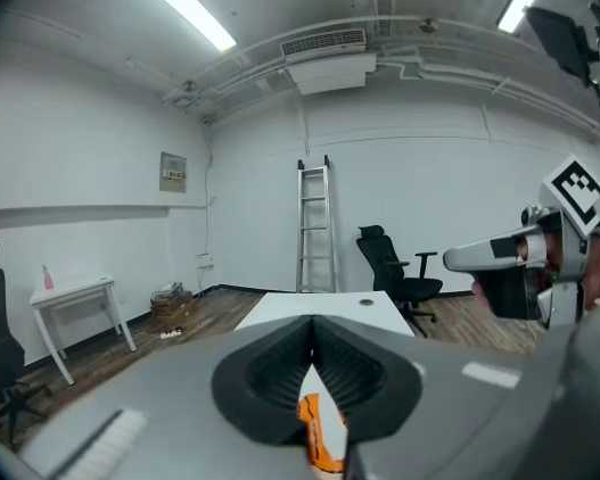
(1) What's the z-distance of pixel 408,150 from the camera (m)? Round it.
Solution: 1.6 metres
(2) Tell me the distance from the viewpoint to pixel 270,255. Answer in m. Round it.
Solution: 2.2 metres
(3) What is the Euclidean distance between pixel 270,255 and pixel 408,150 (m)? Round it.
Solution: 2.1 metres
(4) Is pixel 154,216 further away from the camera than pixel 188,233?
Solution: no
